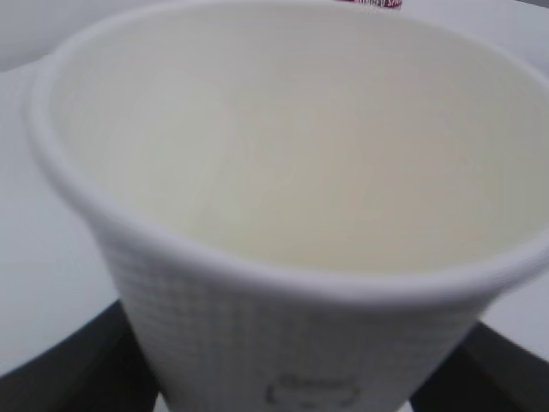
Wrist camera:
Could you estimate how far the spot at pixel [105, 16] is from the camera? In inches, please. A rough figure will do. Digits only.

17

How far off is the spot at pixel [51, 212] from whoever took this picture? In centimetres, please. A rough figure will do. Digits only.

24

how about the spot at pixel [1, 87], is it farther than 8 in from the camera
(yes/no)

Yes

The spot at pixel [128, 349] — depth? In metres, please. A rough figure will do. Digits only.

0.08

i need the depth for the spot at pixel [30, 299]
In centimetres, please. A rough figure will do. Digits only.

20

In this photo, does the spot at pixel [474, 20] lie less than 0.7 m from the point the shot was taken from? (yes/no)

Yes

